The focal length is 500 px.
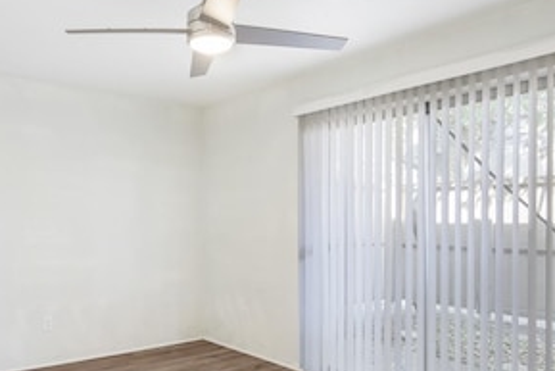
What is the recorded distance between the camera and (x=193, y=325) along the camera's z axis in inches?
196

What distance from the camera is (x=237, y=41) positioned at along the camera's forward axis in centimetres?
248

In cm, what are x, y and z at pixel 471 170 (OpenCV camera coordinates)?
(111, -7, 309)

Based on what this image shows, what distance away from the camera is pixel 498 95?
3.03 m

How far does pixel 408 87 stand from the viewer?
11.2ft

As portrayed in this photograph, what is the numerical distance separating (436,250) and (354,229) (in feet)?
2.18

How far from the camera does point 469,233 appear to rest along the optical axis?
10.1 ft

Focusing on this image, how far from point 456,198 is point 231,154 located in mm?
2339

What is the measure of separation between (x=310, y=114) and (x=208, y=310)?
7.54ft

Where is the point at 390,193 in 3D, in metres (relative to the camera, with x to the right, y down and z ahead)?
(0.74, 0.07, 3.48)

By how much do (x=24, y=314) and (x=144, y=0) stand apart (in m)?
2.75

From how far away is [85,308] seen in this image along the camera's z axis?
13.9ft

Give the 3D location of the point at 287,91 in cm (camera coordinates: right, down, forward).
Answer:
(5, -78, 434)

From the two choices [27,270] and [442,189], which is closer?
[442,189]

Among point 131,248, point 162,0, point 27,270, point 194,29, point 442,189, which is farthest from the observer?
point 131,248

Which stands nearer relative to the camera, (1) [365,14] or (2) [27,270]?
(1) [365,14]

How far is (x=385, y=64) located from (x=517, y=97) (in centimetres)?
94

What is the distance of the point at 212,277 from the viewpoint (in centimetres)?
500

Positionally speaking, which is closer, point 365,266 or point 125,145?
point 365,266

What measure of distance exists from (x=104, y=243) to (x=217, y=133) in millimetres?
1574

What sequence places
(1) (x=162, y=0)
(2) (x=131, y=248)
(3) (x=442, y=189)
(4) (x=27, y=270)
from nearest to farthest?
1. (1) (x=162, y=0)
2. (3) (x=442, y=189)
3. (4) (x=27, y=270)
4. (2) (x=131, y=248)

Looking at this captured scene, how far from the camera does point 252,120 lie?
15.3ft

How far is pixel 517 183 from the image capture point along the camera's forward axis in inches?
114
